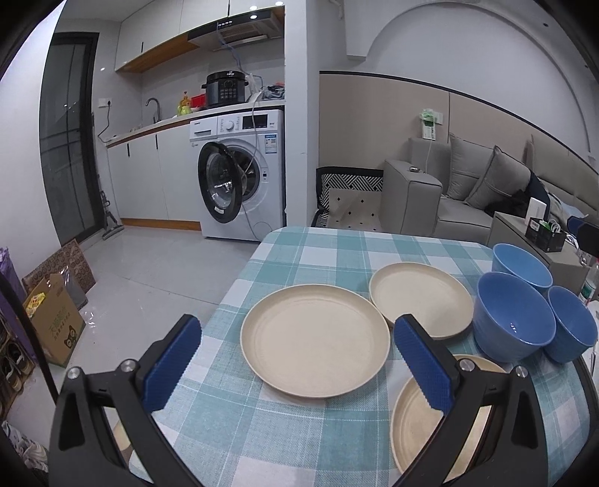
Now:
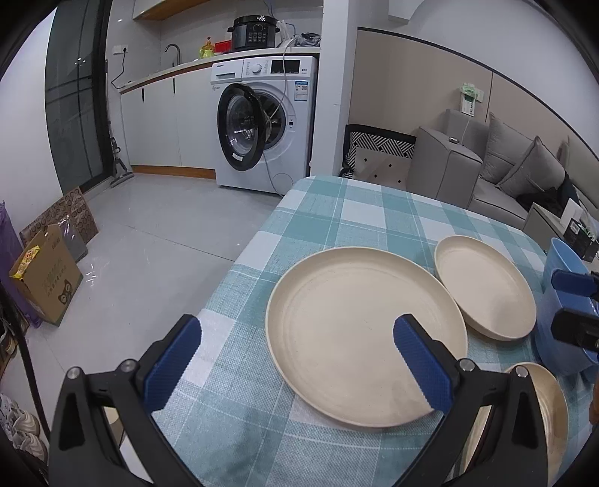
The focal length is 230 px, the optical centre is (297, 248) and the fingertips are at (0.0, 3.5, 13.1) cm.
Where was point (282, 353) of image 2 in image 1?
[253, 357]
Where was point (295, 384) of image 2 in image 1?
[263, 375]
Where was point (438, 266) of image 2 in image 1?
[376, 290]
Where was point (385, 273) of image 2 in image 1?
[328, 301]
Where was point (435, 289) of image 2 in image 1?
[367, 308]
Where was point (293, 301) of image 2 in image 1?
[261, 325]
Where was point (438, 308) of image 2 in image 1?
[370, 321]
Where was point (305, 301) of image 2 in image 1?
[268, 325]
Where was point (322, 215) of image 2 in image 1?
[284, 262]
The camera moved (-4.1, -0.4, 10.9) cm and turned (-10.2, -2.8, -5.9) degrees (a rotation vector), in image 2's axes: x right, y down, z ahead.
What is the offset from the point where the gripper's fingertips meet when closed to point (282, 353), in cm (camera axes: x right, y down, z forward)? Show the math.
Same point in image 1: (253, 357)
Lens distortion: too large to triangulate
Depth by eye: about 17.6 cm
Right of the camera: about -1.2 cm
Down from the camera: about 8.7 cm
Offset = (right, down, depth) - fingertips = (-1.2, 8.7, 17.6) - (0.0, 3.5, 13.1) = (-1.2, 5.2, 4.5) cm
Would the fingertips close on that exact spot? no
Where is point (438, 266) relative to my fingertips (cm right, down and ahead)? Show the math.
Same point in image 1: (376, 290)
Lens distortion: too large to triangulate
Depth by eye: about 26.8 cm
Right of the camera: about 19.2 cm
Down from the camera: about 2.4 cm
Offset = (right, down, depth) - fingertips = (19.2, 2.4, 26.8) - (0.0, 3.5, 13.1) = (19.2, -1.1, 13.7) cm
Would the fingertips close on that exact spot? no
